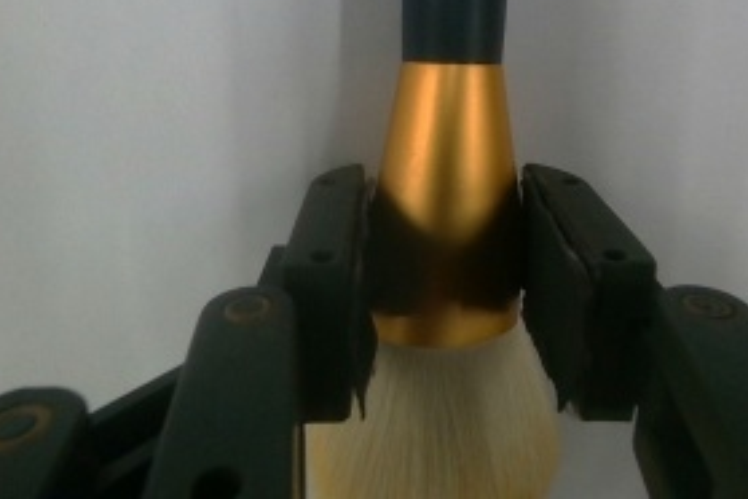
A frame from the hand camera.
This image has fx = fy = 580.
**I'd like to know the width of the gold ferrule seen at <446, 237>. [centimetres]**
2.2 cm.

**I need the length of the gold ferrule seen at <446, 237>. [centimetres]**
4.0 cm.

**How far apart, point to point, are the makeup brush seen at <454, 438> and the gold ferrule seen at <446, 237>? [centimetres]**
3.0 cm.

